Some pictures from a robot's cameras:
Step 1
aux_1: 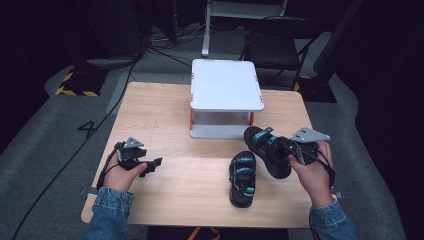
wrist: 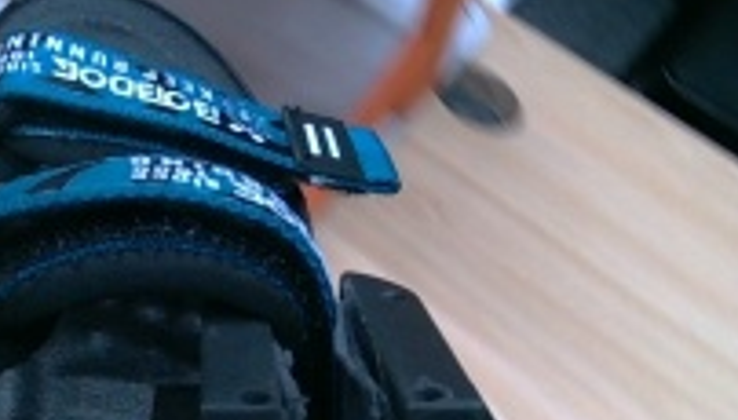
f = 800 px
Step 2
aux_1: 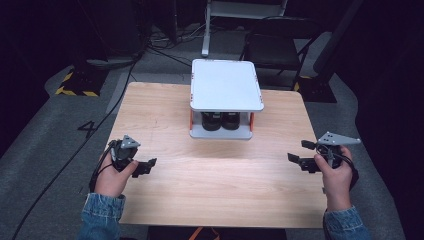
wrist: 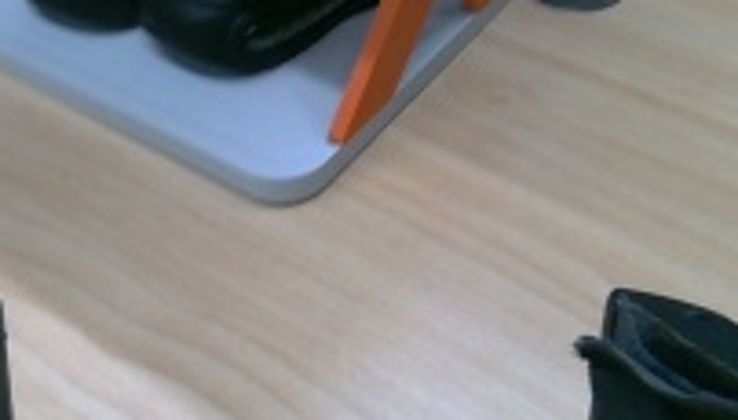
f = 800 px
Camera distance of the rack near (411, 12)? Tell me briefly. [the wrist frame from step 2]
31.0 cm.
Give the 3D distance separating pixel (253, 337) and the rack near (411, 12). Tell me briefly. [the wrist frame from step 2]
That's roughly 13.6 cm.
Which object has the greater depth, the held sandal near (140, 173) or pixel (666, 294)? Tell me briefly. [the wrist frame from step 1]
Pixel (666, 294), I'd say.
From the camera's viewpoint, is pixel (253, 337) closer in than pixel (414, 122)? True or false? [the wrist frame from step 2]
true
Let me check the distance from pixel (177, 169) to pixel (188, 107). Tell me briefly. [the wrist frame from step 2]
I get 2.8 cm.
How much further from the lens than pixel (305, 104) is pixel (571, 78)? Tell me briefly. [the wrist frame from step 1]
About 10.5 cm.
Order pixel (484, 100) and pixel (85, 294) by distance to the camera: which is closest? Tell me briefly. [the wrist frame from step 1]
I'd say pixel (85, 294).
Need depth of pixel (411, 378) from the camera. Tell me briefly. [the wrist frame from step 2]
Around 25.5 cm.
